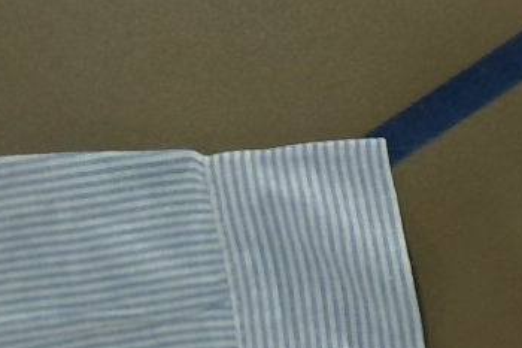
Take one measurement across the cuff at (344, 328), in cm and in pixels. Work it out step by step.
True size ≈ 4.3 cm
Endpoints: (244, 343), (421, 318)
Apparent size = √((421 − 244)² + (343 − 318)²) = 179 px
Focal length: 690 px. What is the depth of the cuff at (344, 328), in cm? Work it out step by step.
Distance from the camera = focal length × true size ÷ apparent size = 690 × 4.3 ÷ 179 = 16.6 cm
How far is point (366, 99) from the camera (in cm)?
16.9
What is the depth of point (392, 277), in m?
0.163
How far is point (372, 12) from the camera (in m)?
0.169
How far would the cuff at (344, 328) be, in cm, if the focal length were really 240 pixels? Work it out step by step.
Distance from the camera = focal length × true size ÷ apparent size = 240 × 4.3 ÷ 179 = 5.8 cm
